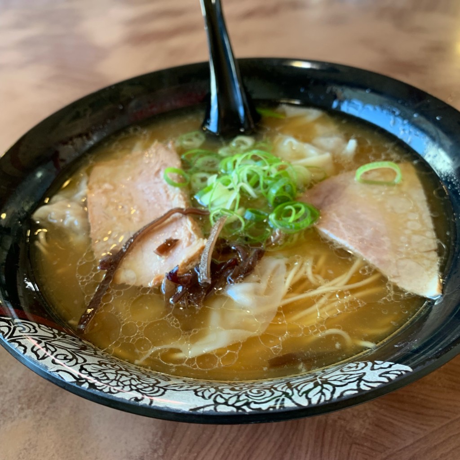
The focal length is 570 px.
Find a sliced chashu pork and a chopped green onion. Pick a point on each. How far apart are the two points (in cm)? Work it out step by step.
Sliced chashu pork: at (138, 207), depth ≈ 25.1 cm
Chopped green onion: at (293, 216), depth ≈ 23.2 cm
Gap in the image plane ≈ 6.7 cm
Depth gap = 25.1 − 23.2 = 1.9 cm
Distance = √(gap in the image plane² + depth gap²) = √(6.7² + 1.9²) = 7.0 cm
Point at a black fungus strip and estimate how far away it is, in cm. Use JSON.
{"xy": [119, 257], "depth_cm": 22.6}
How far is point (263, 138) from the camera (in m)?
0.283
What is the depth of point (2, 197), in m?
0.232
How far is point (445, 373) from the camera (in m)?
0.192
